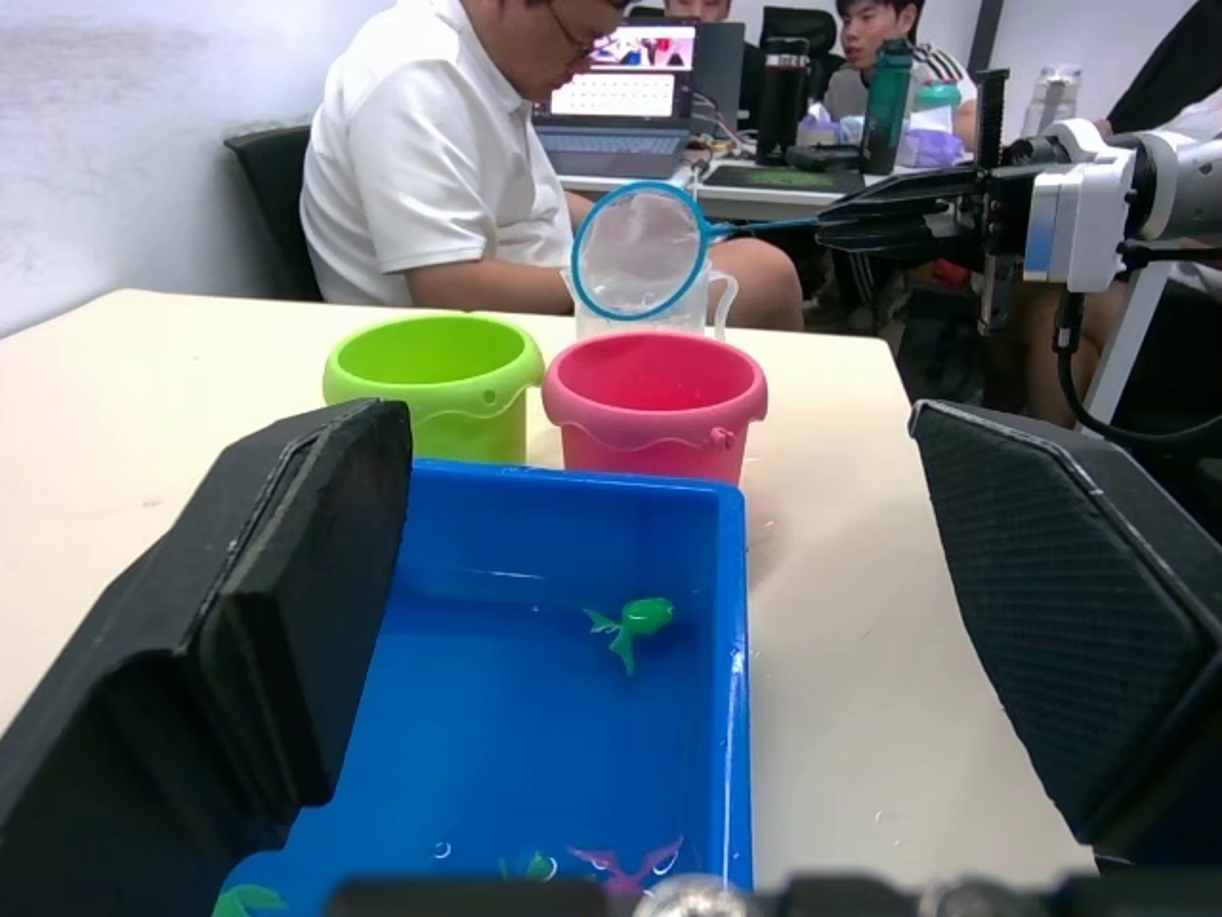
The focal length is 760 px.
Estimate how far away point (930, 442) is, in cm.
9.6
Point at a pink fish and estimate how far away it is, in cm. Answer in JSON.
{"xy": [604, 860], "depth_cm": 23.9}
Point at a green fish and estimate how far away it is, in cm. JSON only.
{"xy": [642, 616], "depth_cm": 31.9}
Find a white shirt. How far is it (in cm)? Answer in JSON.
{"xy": [430, 170], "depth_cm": 87.3}
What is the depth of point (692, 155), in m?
1.41
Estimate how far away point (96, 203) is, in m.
0.76
